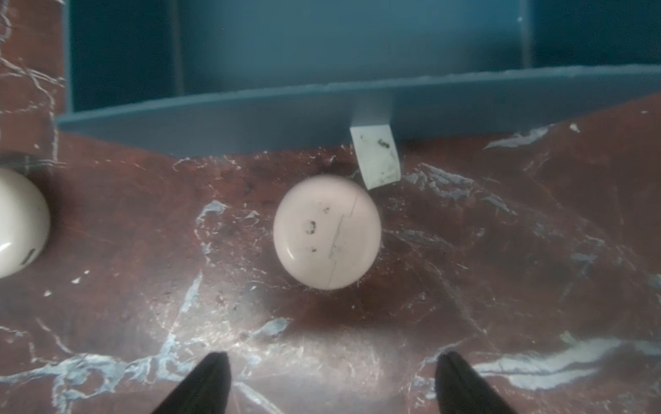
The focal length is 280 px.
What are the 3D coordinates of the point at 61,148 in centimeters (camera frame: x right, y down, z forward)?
(-13.6, -2.7, 14.2)

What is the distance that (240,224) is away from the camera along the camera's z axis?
0.143 meters

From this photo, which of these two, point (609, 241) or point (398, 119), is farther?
point (609, 241)

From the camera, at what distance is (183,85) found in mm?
142

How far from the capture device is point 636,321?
0.147m

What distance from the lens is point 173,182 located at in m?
0.143

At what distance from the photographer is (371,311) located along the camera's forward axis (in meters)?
0.144

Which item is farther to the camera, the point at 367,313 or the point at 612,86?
the point at 367,313

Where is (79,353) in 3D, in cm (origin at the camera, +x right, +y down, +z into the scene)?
(-12.6, 6.9, 14.3)

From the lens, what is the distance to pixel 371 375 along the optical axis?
5.65 inches

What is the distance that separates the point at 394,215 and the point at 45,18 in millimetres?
200

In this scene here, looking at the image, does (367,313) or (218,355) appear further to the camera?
(367,313)

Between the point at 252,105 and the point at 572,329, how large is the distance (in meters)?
0.183

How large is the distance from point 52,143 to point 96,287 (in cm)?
7.1

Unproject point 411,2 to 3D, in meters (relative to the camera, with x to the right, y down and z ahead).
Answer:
(0.041, -0.097, 0.143)

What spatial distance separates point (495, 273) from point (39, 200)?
0.226m

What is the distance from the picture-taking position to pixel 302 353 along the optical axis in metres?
0.143

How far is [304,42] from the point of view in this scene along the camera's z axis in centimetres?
14.2

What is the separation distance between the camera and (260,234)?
0.143 meters

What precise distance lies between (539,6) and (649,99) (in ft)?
0.248

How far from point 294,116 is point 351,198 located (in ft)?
0.147
